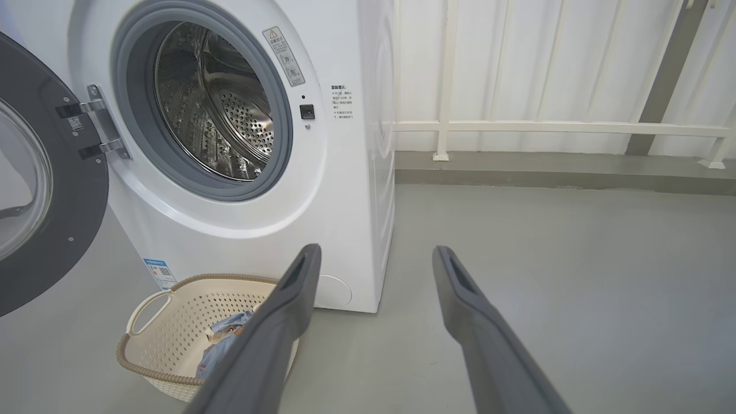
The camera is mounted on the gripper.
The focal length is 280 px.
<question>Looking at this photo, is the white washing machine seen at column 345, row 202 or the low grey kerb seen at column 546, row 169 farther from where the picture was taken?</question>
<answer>The low grey kerb is the farther one.</answer>
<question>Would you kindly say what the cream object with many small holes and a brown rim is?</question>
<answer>It is a laundry basket.</answer>
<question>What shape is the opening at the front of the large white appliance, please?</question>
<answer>The opening is round.</answer>
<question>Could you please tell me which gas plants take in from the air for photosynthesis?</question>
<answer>Plants take in carbon dioxide for photosynthesis.</answer>
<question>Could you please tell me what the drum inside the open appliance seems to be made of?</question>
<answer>The drum seems to be made of shiny metal.</answer>
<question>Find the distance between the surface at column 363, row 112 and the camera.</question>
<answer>Around 0.403 metres.</answer>
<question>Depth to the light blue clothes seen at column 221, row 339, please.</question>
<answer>Estimated at 0.492 metres.</answer>
